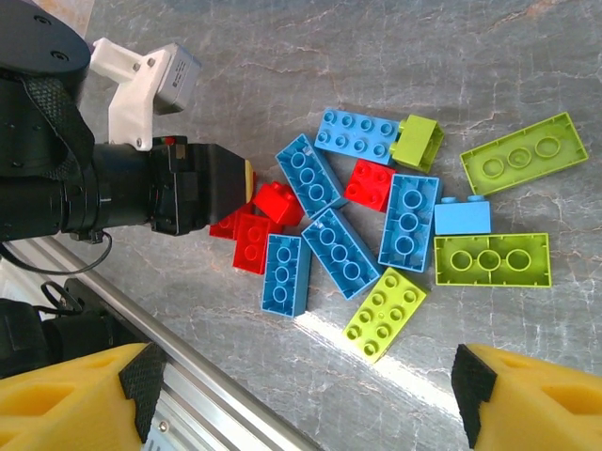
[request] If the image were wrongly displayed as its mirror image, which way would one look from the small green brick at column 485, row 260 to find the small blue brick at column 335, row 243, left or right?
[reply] right
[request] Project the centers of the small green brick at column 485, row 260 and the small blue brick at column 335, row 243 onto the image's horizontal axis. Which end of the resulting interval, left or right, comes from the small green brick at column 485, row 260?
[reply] right
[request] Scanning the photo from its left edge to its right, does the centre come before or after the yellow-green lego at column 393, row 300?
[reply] before
